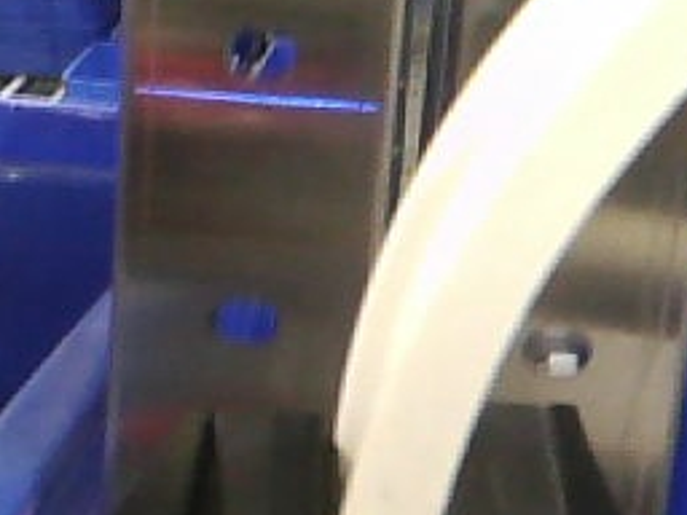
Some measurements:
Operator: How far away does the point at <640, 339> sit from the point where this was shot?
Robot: 25.4cm
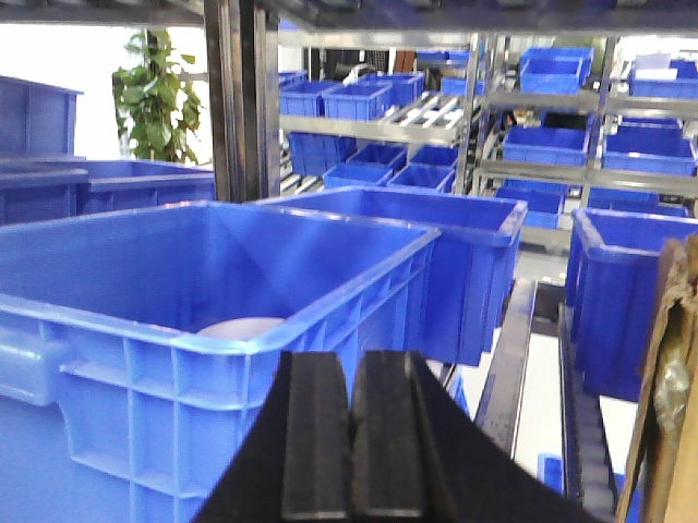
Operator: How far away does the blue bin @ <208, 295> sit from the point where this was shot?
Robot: 66.9cm
